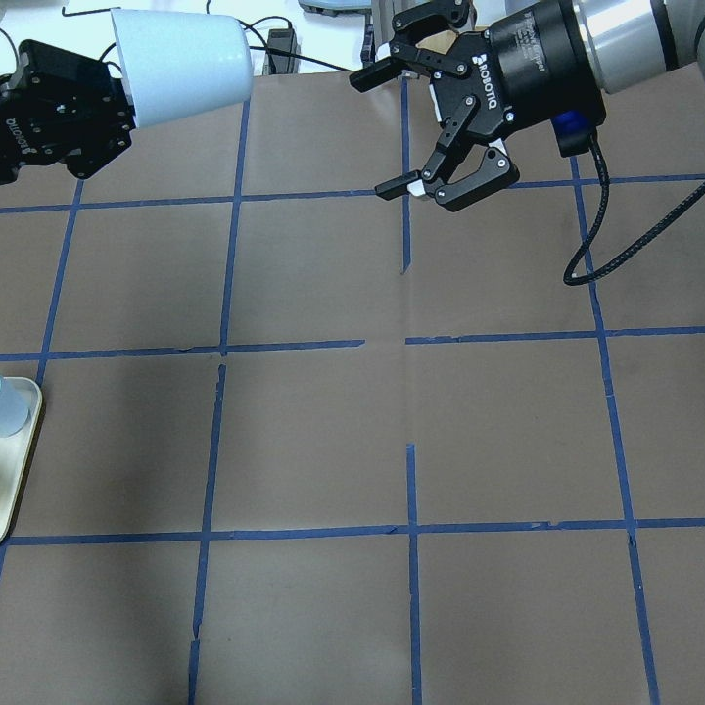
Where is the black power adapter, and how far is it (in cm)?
(283, 48), 120.5 cm
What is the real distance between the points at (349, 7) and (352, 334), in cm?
67.8
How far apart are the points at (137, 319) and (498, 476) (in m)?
0.518
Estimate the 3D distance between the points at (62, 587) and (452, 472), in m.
0.465
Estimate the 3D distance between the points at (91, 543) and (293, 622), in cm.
25.8
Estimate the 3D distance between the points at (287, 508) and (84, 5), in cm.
108.0
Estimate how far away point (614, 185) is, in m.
0.984
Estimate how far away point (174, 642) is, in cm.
74.8
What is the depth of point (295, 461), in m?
0.829
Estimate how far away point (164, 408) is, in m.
0.867
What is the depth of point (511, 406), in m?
0.839
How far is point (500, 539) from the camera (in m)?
0.775
